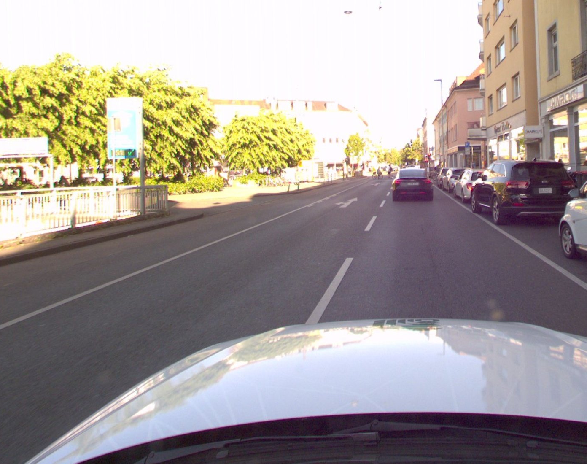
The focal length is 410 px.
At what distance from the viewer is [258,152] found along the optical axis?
36465 millimetres

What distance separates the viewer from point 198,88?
2877cm

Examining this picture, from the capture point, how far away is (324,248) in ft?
26.4

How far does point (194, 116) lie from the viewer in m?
28.1

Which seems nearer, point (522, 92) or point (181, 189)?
point (522, 92)

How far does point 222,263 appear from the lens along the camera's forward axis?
7.45m

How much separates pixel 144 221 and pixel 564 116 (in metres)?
16.6

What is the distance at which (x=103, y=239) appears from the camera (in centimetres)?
1188

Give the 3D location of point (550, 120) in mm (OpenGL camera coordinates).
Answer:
(12140, 5033, -16777)

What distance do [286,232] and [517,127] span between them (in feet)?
59.8

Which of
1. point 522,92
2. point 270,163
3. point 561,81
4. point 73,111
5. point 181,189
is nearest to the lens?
point 561,81

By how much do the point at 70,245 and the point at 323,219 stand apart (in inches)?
232

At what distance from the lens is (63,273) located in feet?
25.6

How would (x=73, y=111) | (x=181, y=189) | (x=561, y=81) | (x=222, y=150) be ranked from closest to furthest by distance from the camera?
(x=561, y=81)
(x=73, y=111)
(x=181, y=189)
(x=222, y=150)

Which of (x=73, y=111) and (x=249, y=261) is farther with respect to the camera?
(x=73, y=111)

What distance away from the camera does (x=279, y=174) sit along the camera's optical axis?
4412 centimetres

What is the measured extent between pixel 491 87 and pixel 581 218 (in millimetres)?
26712

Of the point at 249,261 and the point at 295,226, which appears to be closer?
the point at 249,261

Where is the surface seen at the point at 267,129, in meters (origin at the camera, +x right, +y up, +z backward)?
(-2.14, 9.10, -37.75)

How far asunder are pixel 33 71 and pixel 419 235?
67.9 feet

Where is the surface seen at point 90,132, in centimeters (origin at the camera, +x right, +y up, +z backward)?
(-985, 513, -2348)

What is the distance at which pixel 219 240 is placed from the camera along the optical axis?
1002 cm

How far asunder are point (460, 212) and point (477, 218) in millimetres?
1614
